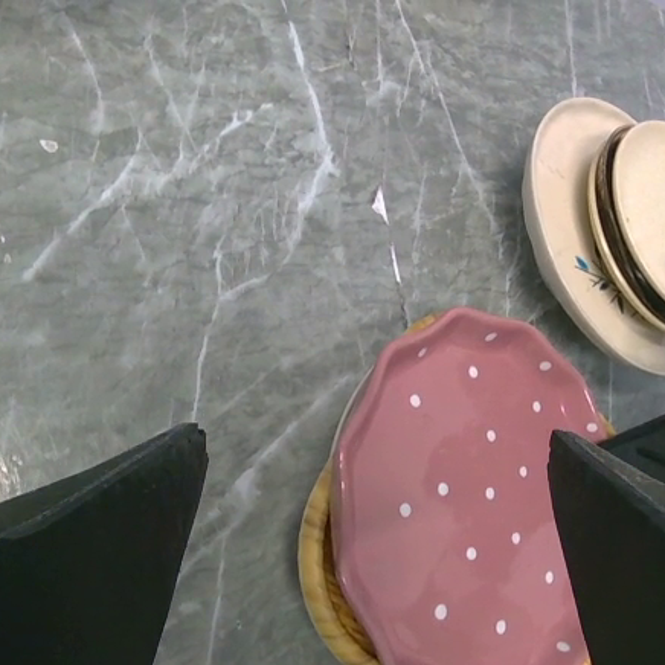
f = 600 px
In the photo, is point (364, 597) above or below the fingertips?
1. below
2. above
1
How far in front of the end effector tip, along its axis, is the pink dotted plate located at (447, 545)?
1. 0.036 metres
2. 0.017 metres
1
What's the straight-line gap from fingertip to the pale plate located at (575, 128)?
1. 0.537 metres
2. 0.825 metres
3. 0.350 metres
3
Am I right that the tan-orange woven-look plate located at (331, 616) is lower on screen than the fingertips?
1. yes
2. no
1
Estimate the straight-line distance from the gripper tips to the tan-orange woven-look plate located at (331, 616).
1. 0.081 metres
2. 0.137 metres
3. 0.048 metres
2
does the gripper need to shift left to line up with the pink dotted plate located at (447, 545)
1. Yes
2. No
2
